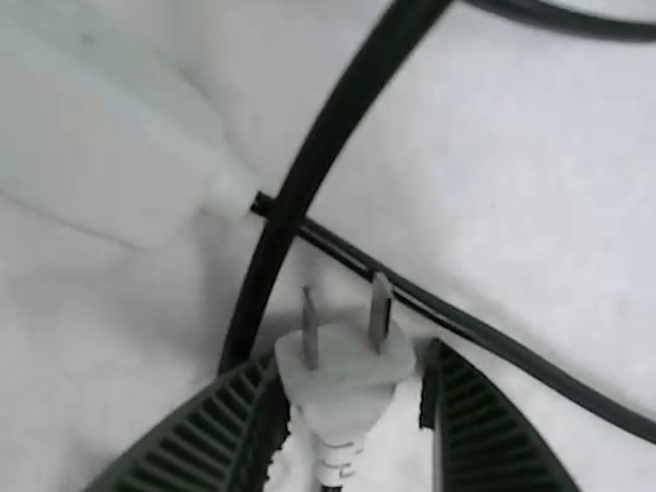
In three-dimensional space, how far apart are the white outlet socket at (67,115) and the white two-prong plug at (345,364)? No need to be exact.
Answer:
approx. 3 inches
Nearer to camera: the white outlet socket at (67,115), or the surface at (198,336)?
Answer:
the white outlet socket at (67,115)
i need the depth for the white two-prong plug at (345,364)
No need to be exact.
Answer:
approx. 5 inches
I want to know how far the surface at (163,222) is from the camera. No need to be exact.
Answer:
approx. 4 inches
